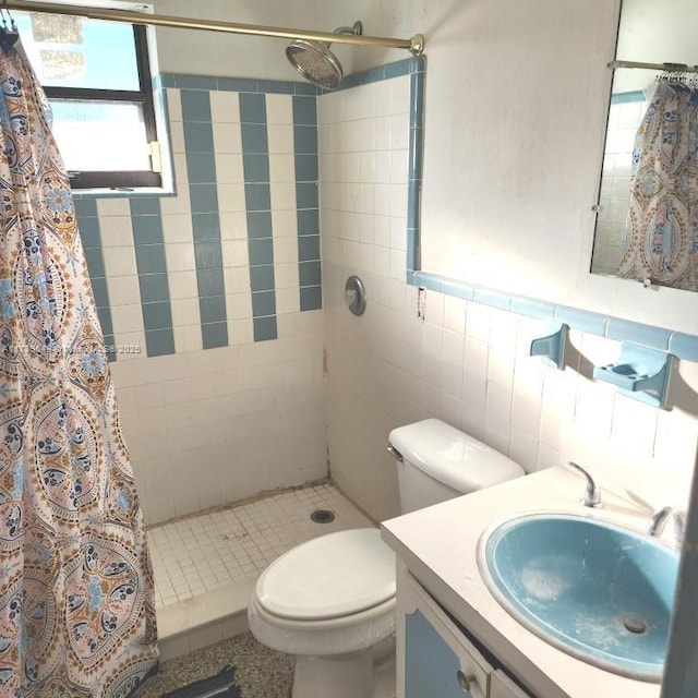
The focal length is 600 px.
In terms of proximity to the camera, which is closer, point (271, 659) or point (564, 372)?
point (564, 372)

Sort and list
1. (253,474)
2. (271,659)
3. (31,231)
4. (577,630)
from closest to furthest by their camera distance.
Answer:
1. (577,630)
2. (31,231)
3. (271,659)
4. (253,474)

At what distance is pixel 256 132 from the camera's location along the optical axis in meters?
2.39

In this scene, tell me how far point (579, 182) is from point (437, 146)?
0.57 meters

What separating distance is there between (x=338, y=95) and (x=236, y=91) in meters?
0.40

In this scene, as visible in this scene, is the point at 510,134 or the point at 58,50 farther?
the point at 58,50

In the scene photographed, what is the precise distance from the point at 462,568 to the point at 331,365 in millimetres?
1656

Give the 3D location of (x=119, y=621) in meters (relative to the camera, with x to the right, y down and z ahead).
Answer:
(-0.68, 0.81, 1.77)

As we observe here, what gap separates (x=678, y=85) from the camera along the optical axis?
1.15 metres

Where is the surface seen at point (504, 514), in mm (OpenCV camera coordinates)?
(342, 364, 1312)

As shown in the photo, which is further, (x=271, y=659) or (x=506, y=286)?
(x=271, y=659)

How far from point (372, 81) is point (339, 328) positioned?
1.00m

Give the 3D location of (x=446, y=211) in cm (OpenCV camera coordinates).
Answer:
(30, -42, 183)

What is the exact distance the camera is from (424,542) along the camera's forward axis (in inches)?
48.1

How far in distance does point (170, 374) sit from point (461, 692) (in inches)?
68.5

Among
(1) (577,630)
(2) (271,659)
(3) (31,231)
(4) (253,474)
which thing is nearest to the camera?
(1) (577,630)

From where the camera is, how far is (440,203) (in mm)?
1854

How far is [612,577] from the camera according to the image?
1.22 m

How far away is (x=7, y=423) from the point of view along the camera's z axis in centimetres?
146

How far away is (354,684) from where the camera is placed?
5.58ft

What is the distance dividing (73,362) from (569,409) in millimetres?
1287

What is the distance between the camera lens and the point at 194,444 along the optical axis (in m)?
2.59

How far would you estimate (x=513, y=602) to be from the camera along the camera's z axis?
105 cm
